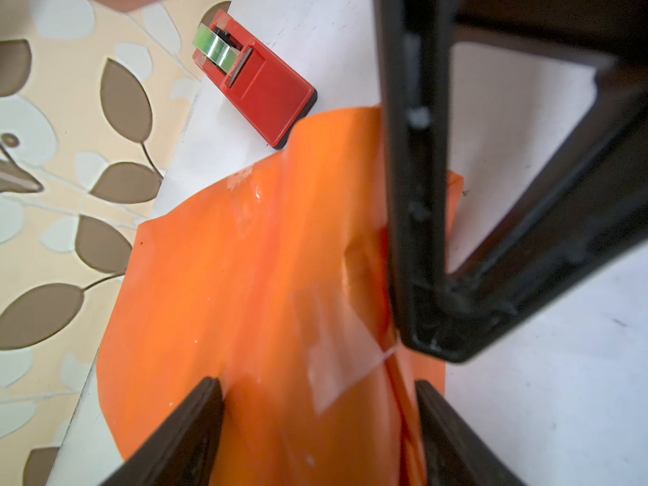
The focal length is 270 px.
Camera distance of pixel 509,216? 2.2 inches
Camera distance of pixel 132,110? 17.6 inches
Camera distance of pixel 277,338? 3.0 inches
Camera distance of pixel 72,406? 17.2 inches
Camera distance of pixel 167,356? 4.9 inches
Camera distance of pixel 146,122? 18.3 inches
